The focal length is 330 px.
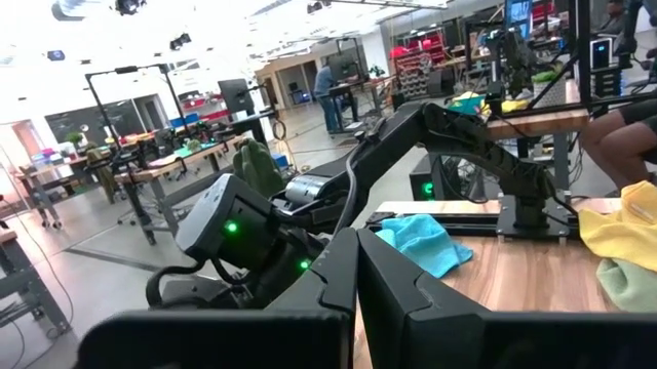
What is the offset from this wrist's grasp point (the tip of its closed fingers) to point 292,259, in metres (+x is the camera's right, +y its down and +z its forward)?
(-0.045, 0.046, 0.186)

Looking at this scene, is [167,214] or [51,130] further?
[51,130]

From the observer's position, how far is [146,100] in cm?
476.0

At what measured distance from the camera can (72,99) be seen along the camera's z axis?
4833mm

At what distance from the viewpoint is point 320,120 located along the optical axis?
21.207ft

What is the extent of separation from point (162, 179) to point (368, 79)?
379.6cm

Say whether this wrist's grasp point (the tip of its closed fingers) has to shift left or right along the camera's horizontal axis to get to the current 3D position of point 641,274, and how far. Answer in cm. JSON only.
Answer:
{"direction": "right", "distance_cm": 42.6}

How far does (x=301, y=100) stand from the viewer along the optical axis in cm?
619.3

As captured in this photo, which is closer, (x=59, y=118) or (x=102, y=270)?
(x=102, y=270)

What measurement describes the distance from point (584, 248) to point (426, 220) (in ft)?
1.001

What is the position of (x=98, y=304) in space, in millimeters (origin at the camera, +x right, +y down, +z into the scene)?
(-1976, 1001, 2790)

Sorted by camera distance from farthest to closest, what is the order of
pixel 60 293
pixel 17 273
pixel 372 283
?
pixel 60 293 > pixel 17 273 > pixel 372 283

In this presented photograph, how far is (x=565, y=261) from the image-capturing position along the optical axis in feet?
1.940

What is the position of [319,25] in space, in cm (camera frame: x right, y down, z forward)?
(-19.4, -284.8, 580.2)

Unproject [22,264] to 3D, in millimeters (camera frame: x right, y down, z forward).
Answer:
(-2347, 592, 2500)

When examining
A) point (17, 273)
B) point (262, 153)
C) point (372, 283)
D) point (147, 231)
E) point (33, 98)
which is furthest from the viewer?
point (33, 98)

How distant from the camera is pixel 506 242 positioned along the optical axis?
692 millimetres

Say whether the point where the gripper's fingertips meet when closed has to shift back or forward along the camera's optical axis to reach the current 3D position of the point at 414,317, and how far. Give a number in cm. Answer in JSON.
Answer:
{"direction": "back", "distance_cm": 5.3}

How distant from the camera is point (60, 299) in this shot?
3.037m

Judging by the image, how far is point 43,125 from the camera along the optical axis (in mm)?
4670

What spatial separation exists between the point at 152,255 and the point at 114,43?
350.4cm

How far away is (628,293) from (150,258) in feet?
12.014

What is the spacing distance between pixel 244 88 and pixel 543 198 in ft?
14.774

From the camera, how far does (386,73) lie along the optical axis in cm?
602.3

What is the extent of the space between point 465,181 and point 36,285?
335.3 centimetres

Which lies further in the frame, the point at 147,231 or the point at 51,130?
the point at 51,130

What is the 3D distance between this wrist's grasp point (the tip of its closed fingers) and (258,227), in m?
0.196
